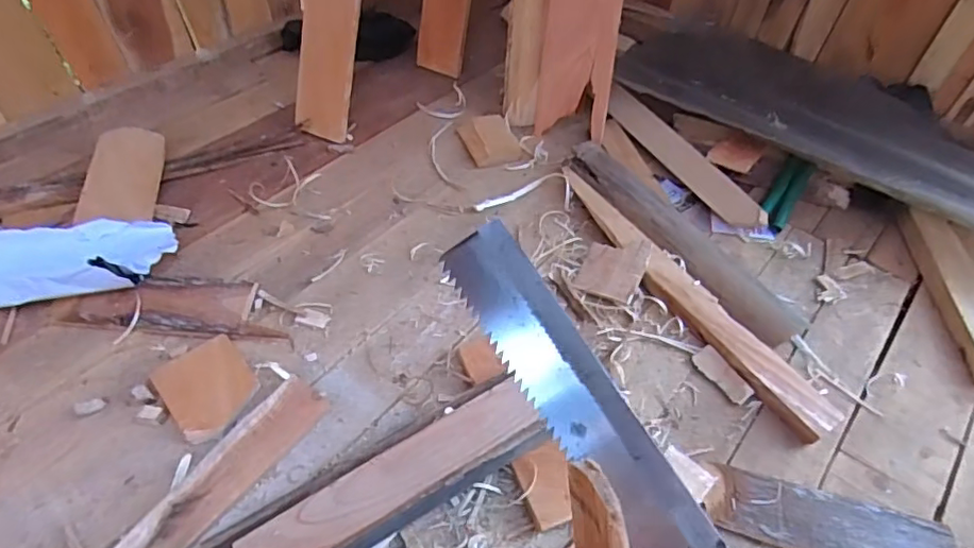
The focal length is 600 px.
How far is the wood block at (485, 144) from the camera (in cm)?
102.3
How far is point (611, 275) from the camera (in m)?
0.836
